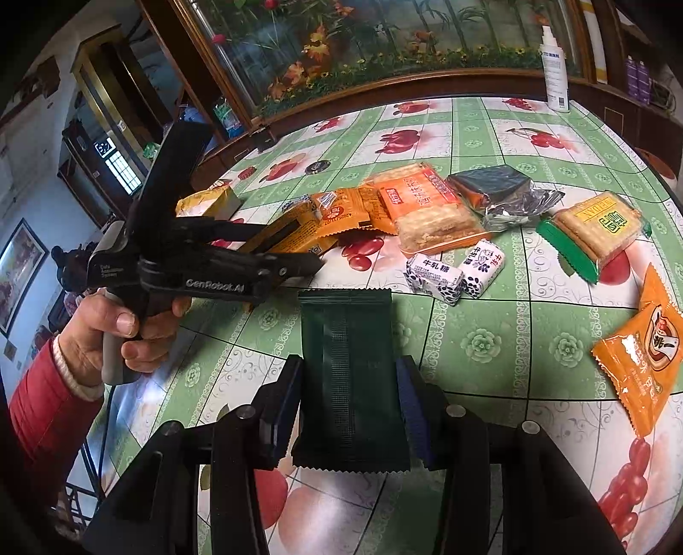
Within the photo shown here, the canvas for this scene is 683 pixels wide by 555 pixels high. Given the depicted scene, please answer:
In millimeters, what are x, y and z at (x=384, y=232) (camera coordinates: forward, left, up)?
(203, -29, 49)

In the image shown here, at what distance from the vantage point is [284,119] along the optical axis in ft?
3.702

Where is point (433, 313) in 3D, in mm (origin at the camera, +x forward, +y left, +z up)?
(148, -49, -11)

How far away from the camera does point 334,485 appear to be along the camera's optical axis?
106 mm

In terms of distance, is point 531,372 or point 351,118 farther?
point 351,118

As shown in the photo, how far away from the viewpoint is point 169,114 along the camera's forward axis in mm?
1405

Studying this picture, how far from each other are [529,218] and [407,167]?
0.123m

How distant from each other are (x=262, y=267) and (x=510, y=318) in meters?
0.146

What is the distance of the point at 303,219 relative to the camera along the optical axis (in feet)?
0.728

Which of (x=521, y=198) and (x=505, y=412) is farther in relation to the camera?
(x=521, y=198)

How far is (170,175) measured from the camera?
11.0 centimetres

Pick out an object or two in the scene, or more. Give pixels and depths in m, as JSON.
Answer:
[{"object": "dark green crimped sachet", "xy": [348, 367], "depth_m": 0.117}]

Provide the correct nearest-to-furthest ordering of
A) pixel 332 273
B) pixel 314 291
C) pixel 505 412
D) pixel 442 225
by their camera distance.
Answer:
pixel 505 412 < pixel 314 291 < pixel 442 225 < pixel 332 273

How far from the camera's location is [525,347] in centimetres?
11.3

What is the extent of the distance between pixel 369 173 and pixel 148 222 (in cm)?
23.6

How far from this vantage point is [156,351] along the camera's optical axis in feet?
0.529

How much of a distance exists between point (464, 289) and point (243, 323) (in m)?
0.167

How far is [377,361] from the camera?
0.385 ft
